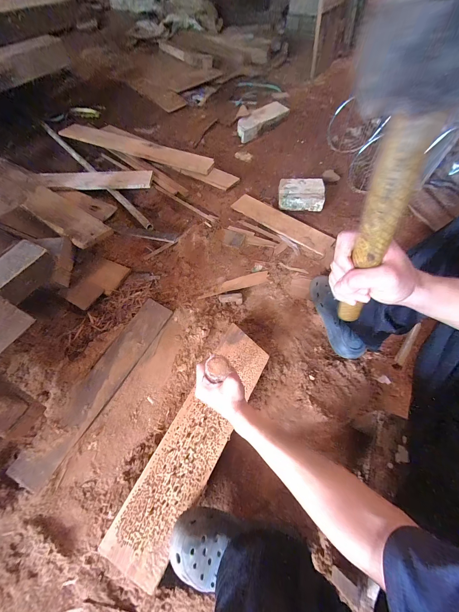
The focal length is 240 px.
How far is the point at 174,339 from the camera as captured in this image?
0.669 meters

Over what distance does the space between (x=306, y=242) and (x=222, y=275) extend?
342 mm

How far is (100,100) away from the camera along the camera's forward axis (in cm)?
135.3

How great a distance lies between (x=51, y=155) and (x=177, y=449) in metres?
1.530

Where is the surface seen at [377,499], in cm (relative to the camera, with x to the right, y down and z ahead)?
(16.6, 21.7, 27.3)

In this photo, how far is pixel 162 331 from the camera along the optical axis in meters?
0.674

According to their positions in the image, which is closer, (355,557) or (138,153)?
(355,557)

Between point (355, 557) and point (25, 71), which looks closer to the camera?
point (355, 557)

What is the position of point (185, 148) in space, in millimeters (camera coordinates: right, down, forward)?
(-219, -786, 1211)

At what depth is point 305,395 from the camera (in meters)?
0.615

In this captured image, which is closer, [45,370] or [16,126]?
[45,370]

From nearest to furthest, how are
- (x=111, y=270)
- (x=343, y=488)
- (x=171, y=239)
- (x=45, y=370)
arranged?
(x=343, y=488) < (x=45, y=370) < (x=111, y=270) < (x=171, y=239)

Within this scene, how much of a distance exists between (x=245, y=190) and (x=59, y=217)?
0.706 metres

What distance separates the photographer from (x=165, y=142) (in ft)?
3.962

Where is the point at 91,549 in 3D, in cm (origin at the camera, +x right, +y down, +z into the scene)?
(-27.0, 47.4, 47.5)

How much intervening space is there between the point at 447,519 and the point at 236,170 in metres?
1.338

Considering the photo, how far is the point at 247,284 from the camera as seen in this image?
79.5 cm

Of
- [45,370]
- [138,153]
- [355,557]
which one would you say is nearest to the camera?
[355,557]

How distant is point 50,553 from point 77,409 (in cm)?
25.2

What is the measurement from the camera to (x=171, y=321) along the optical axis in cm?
69.7

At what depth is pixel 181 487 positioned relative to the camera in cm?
47.4

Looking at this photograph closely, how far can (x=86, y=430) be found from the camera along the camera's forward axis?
1.825 ft

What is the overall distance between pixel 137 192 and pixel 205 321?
651 millimetres
